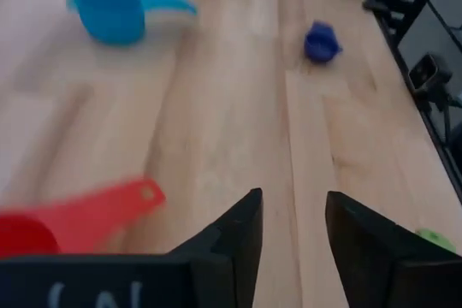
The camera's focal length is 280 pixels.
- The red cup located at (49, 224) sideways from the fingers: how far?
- 14.3 cm to the left
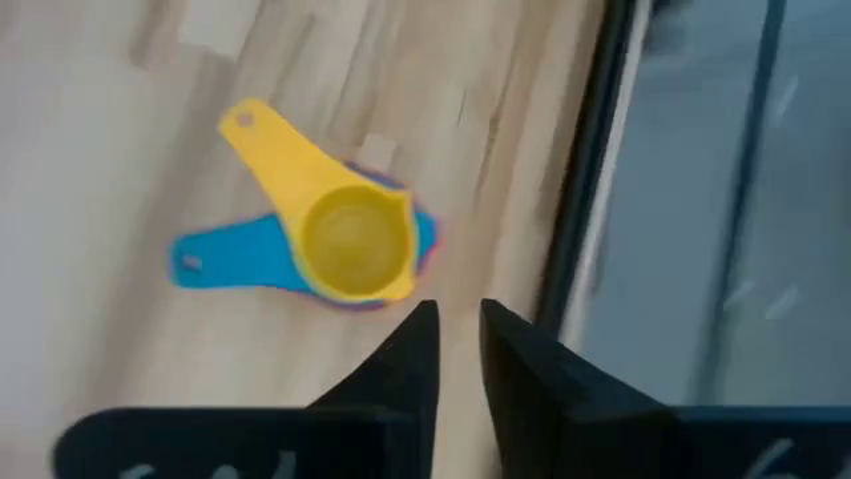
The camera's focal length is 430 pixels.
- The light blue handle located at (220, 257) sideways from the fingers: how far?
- 11.6 cm to the left
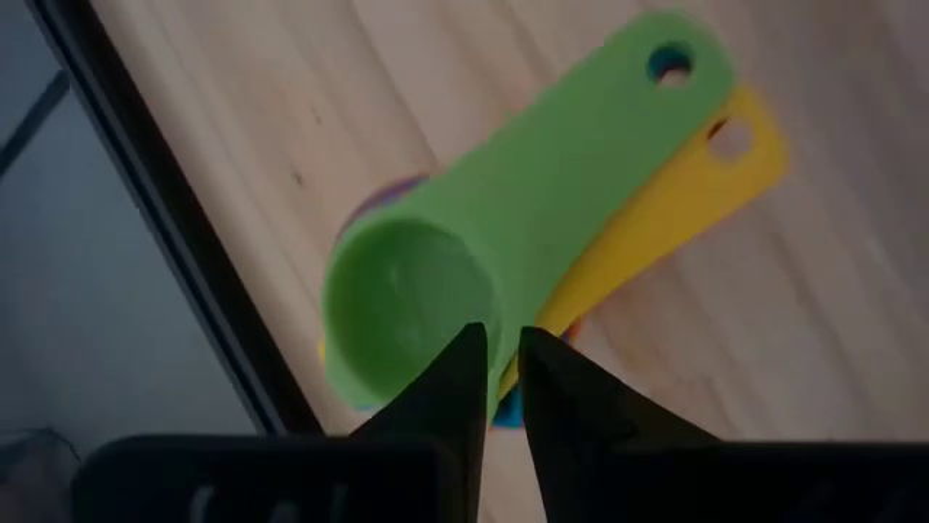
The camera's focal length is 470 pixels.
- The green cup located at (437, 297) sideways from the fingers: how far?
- 1.9 cm to the left
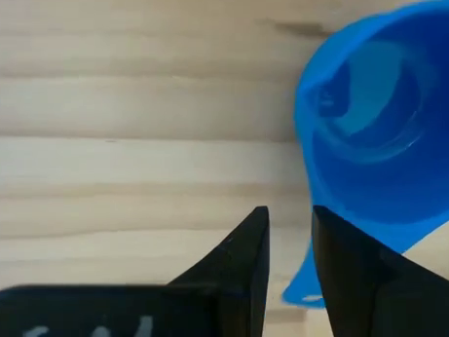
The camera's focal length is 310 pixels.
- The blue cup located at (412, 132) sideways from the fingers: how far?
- 6.4 cm to the right
